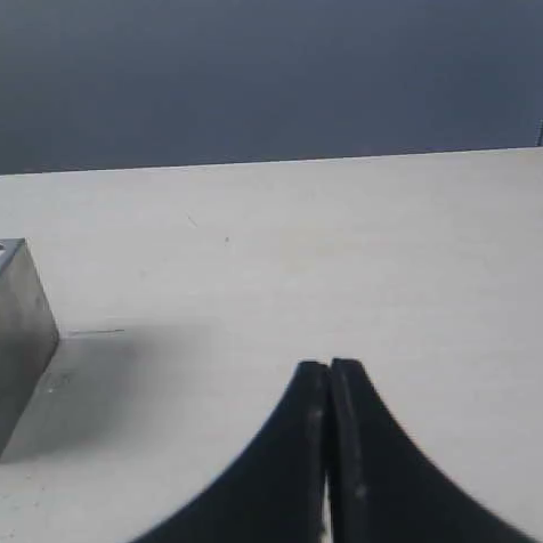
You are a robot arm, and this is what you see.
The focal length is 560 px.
Along the approach direction, how far must the gripper still advance to reach the rack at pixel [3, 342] in meters? No need to be exact.
Answer: around 0.20 m
Please report the left/right offset of the rack from the gripper. Report lengths in meters. No need to be exact.
Answer: left: 0.19 m
